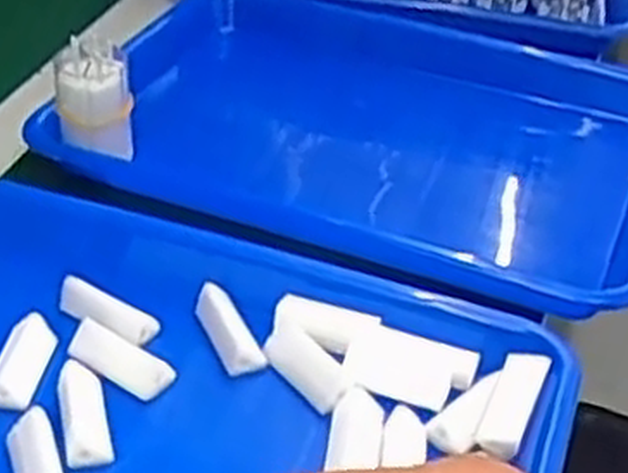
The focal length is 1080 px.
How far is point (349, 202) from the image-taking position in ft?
1.982

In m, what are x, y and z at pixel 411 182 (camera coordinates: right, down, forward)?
(0.055, -0.031, 0.622)

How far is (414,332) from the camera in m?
0.490

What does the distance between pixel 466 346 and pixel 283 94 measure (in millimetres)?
340

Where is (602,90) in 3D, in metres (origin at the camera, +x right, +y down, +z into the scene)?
(0.182, -0.092, 0.698)

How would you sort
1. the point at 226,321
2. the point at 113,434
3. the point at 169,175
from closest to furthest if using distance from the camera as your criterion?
the point at 113,434
the point at 226,321
the point at 169,175

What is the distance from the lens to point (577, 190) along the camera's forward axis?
2.091 ft

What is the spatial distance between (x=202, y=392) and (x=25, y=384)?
7.5 centimetres

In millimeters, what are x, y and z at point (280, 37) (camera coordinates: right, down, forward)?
(-24, -140, 760)

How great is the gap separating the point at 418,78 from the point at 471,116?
0.043 m

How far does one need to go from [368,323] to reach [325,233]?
0.248 ft

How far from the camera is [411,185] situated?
0.618 meters

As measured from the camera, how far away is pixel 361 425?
1.449ft

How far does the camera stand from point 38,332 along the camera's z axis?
0.457m

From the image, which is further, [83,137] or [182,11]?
[182,11]

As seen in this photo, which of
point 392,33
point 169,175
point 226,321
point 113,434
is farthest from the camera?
point 392,33

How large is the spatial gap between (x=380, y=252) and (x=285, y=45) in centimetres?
27.7

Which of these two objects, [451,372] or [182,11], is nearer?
[451,372]

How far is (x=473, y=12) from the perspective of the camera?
0.765 meters

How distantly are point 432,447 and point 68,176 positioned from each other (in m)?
0.262

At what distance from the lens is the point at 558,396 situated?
1.480ft

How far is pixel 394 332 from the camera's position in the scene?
479mm
